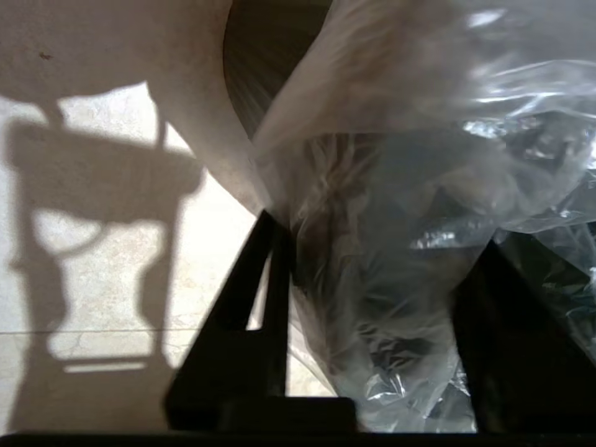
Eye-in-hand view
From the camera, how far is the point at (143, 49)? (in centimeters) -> 31.9 centimeters
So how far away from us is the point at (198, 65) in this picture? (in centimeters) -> 33.7 centimeters
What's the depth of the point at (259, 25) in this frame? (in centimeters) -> 32.4 centimeters
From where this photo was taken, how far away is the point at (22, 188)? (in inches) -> 13.2 inches
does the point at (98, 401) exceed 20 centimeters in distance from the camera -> yes
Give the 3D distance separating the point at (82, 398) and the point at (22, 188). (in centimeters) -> 25.1 centimeters
